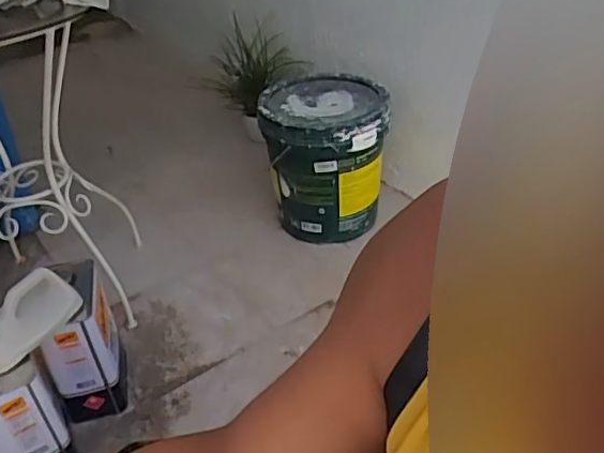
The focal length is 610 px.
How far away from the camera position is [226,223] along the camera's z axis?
1504 mm

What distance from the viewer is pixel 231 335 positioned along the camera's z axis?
118.6 centimetres

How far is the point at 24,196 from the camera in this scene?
122.3cm

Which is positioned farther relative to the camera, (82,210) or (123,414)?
(82,210)

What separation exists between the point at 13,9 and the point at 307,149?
0.607 metres

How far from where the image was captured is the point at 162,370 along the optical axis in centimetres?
118.3

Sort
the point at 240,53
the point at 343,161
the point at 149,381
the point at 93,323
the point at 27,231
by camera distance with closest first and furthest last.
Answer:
the point at 93,323, the point at 149,381, the point at 343,161, the point at 27,231, the point at 240,53

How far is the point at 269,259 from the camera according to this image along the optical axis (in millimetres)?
1427

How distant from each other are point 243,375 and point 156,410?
6.72 inches

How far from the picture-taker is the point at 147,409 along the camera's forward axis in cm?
113.2

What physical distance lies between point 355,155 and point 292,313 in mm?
375

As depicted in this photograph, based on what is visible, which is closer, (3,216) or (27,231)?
(3,216)

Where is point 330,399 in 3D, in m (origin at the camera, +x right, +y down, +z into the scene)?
(0.015, 0.091, 0.317)

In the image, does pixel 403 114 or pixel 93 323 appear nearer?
pixel 93 323

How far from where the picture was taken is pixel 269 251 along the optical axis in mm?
1452

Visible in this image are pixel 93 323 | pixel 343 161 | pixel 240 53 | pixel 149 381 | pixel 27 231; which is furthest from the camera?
pixel 240 53

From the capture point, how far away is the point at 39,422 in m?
0.941

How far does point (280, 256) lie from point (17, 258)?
659mm

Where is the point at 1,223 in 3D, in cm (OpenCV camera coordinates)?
(-61.9, -0.7, 125.3)

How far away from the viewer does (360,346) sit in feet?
0.980

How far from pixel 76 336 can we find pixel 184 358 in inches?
10.06

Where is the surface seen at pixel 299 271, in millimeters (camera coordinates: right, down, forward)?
(-6, 105, 1417)

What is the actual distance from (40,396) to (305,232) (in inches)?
28.53
